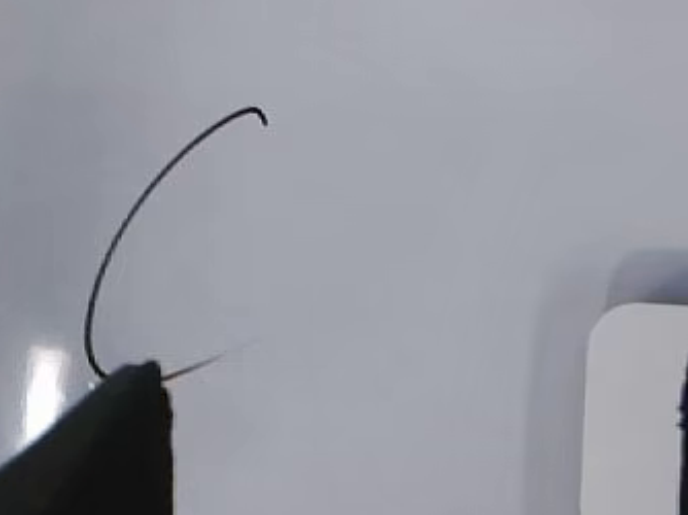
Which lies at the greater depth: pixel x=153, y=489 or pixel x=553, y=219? Comparing how far pixel x=153, y=489 and pixel x=553, y=219 are from the camera, the farther is pixel x=553, y=219.
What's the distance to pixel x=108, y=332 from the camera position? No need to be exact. The camera depth at pixel x=108, y=332 is 386 millimeters.
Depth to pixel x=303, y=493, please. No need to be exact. Along the camera's viewing axis, pixel x=303, y=493 is 360 millimeters out.
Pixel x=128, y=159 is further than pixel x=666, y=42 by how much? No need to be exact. The distance from the camera to pixel x=128, y=159 exceeds that to pixel x=666, y=42 by 55 millimeters.
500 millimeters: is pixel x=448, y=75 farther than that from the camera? nope
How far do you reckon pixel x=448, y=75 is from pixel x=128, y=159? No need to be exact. From pixel x=448, y=75 to pixel x=128, y=159 it is 126 millimeters.
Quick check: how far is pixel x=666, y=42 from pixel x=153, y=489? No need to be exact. Straight-line distance, pixel x=666, y=42 to pixel x=153, y=489: 273 millimeters.
